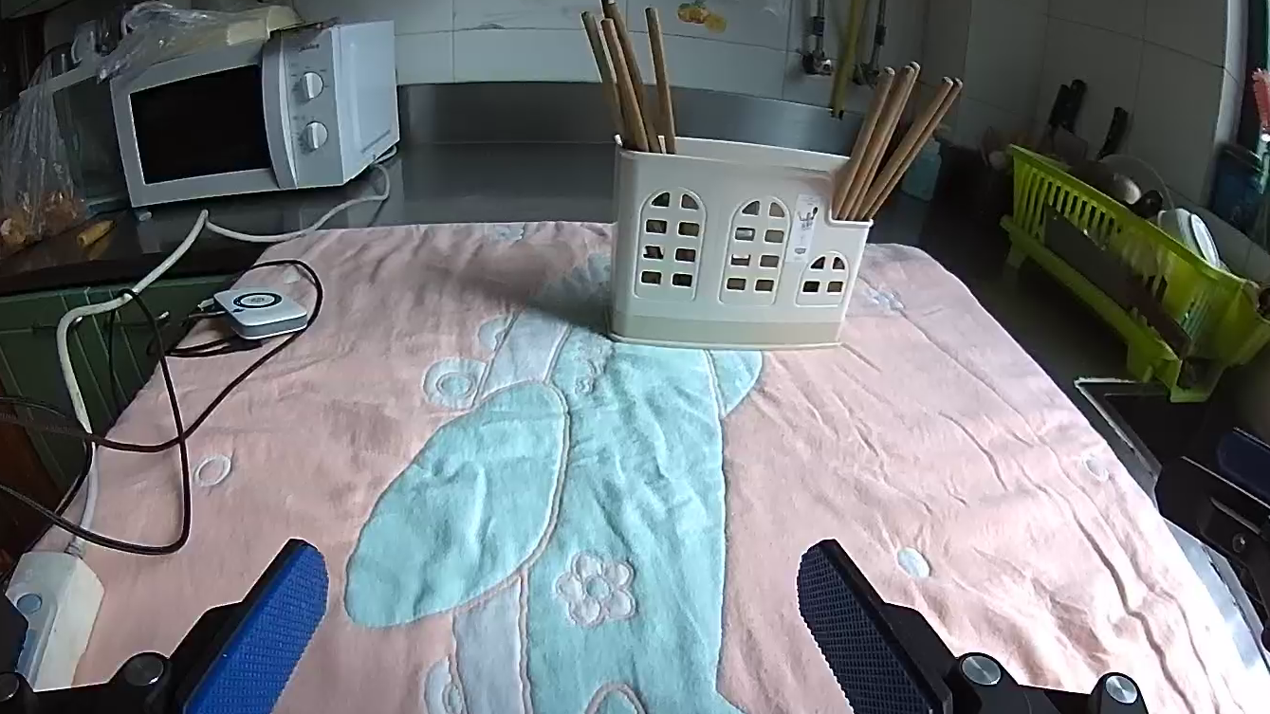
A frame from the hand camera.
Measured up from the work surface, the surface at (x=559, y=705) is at 0.0cm.
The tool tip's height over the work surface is 12.6cm.
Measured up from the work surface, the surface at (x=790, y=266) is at 6.8cm.
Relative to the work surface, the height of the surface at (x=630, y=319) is 1.6cm.
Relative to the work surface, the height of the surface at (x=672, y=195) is 11.4cm.
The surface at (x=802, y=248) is 8.3cm above the work surface.
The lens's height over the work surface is 23.0cm.
